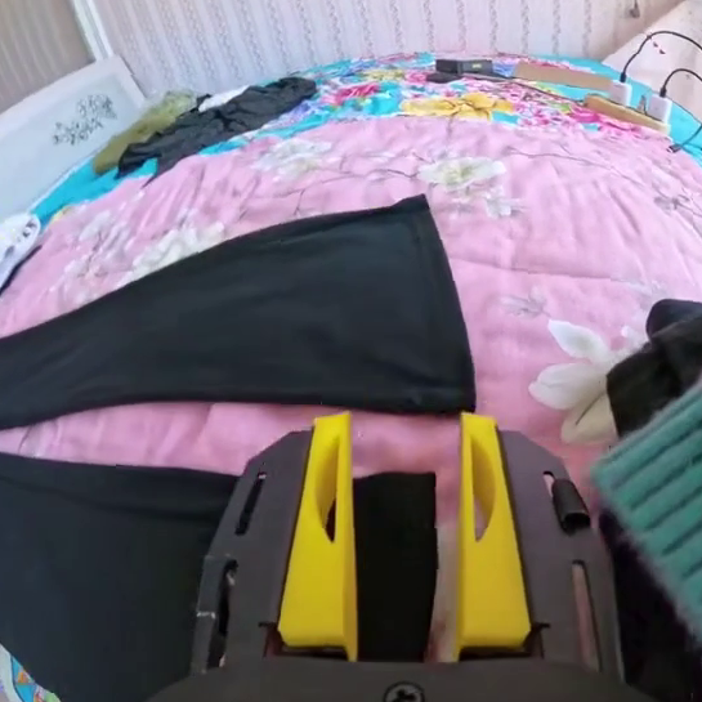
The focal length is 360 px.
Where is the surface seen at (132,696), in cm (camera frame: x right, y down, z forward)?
(-12.3, 16.6, 11.1)

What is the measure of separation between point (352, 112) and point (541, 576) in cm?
74.5

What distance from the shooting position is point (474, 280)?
0.799 feet

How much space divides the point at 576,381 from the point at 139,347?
12.01 inches

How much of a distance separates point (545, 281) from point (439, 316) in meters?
0.089

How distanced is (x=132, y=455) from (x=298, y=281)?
0.542ft

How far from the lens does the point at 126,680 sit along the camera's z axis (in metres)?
0.116

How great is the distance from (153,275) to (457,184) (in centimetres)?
31.1

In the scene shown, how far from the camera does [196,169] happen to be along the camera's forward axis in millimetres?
539

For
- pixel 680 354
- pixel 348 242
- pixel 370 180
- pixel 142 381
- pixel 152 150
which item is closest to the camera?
pixel 680 354

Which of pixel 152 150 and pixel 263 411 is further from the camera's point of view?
pixel 152 150

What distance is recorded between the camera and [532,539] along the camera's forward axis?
2.53 inches

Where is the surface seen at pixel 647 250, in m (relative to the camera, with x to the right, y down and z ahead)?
(0.241, -0.097, 0.236)

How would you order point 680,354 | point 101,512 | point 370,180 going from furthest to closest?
point 370,180 → point 101,512 → point 680,354

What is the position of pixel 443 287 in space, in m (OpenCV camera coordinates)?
(0.061, -0.043, 0.238)

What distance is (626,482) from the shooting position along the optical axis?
0.202ft

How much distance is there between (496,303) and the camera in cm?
22.4

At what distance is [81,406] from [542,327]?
34.5 centimetres

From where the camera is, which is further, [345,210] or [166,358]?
[345,210]

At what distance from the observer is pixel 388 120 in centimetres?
53.1

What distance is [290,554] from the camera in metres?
0.069

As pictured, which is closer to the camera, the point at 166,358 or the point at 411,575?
the point at 411,575

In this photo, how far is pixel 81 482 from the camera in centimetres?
19.6
